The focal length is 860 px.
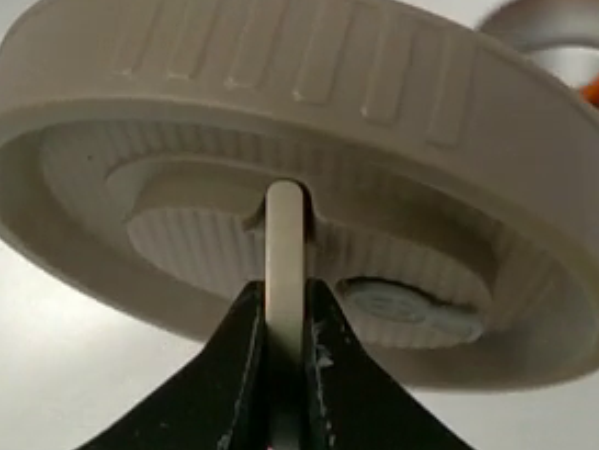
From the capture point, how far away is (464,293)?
0.15 meters

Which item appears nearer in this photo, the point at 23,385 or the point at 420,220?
the point at 420,220

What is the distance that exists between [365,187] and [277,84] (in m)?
0.04

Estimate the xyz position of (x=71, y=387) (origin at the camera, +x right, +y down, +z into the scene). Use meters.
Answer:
(-0.108, 0.076, 0.411)

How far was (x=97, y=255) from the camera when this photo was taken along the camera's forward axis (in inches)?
6.91

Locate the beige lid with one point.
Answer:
(308, 154)

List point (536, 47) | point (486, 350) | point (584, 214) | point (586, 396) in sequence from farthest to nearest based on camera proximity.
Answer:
point (536, 47) > point (586, 396) > point (486, 350) > point (584, 214)

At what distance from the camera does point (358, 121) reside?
99 mm

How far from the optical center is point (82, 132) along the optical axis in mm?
135

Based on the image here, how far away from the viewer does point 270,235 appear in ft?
0.40

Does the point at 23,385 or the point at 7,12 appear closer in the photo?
the point at 23,385

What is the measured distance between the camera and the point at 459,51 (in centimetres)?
10.4

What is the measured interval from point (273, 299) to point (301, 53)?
3.7 cm

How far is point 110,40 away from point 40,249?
67 mm

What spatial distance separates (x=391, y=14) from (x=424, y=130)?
15 mm

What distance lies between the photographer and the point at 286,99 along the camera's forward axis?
9.8cm

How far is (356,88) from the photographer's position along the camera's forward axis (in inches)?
3.92

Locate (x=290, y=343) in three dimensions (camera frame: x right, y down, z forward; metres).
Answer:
(-0.001, 0.016, 0.116)
